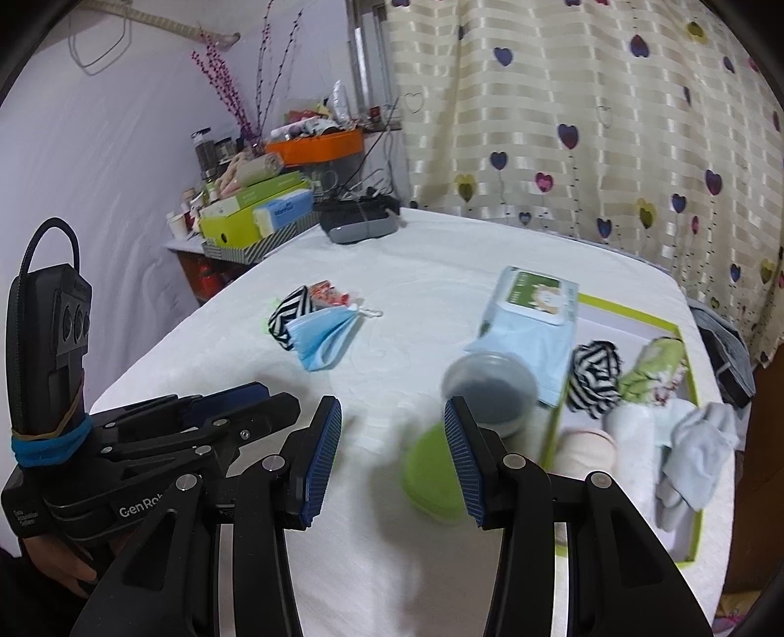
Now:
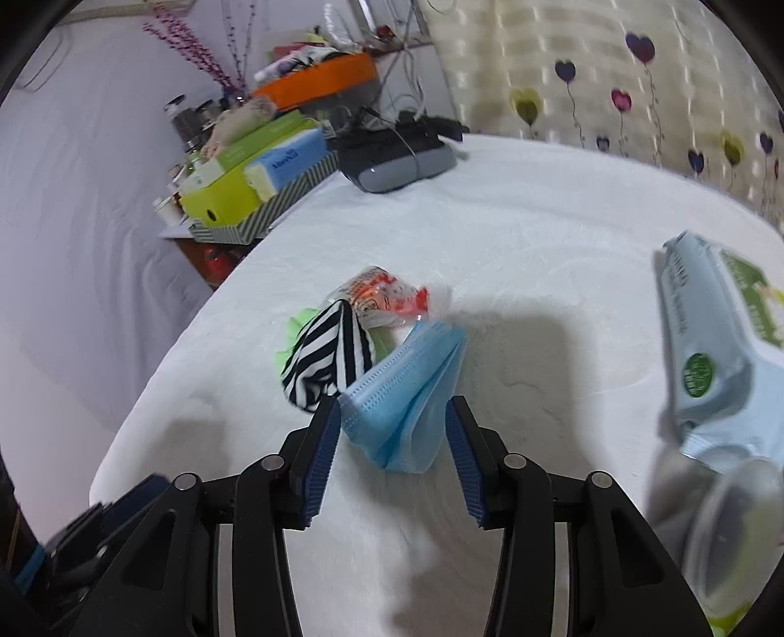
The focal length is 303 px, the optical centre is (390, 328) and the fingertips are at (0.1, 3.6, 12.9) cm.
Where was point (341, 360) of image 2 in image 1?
[299, 313]
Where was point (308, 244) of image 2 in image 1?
[290, 269]
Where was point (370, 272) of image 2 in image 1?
[322, 282]
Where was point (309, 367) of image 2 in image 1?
[283, 312]
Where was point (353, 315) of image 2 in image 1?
[307, 293]
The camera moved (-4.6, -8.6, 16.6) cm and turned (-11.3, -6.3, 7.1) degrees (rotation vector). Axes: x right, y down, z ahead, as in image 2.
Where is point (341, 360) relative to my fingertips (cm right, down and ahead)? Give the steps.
In image 1: (299, 313)
Lens distortion: small
With the camera's turn undone = (299, 313) rotated by (11.3, 6.3, -7.1) degrees = (328, 263)
Parallax in y = 263 - 360 = -97 px
Pixels from centre = 263 - 328 = -65 px
Depth = (focal length * move down - pixels from centre * move ahead) / parallax = (303 * (-8.6) - (-65) * 16.6) / (-97) = (-2605.8 - (-1079)) / (-97) = -1526.8 / (-97) = 15.7 cm
Right of the camera = (x - centre x) * depth / focal length = (341 - 390) * 15.7 / 303 = -2.5 cm
Down from the camera = (y - centre y) * depth / focal length = (360 - 328) * 15.7 / 303 = 1.7 cm
From the fingertips = (right, down, depth) - fingertips = (-2.5, 1.7, 15.7) - (0.1, 3.6, 12.9) = (-2.6, -1.9, 2.8) cm
Between the fingers? no
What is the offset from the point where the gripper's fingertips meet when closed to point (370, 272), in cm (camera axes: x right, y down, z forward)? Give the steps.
In image 1: (322, 282)
Lens distortion: small
With the camera's turn undone = (322, 282) rotated by (11.3, 6.3, -7.1) degrees = (345, 227)
Parallax in y = 227 - 272 = -45 px
Pixels from centre = 227 - 328 = -101 px
Depth = (focal length * move down - pixels from centre * move ahead) / parallax = (303 * (-8.6) - (-101) * 16.6) / (-45) = (-2605.8 - (-1676.6)) / (-45) = -929.2 / (-45) = 20.6 cm
Right of the camera = (x - centre x) * depth / focal length = (370 - 390) * 20.6 / 303 = -1.4 cm
Down from the camera = (y - centre y) * depth / focal length = (272 - 328) * 20.6 / 303 = -3.8 cm
From the fingertips = (right, down, depth) - fingertips = (-1.4, -3.8, 20.6) - (0.1, 3.6, 12.9) = (-1.5, -7.4, 7.7) cm
Between the fingers? no
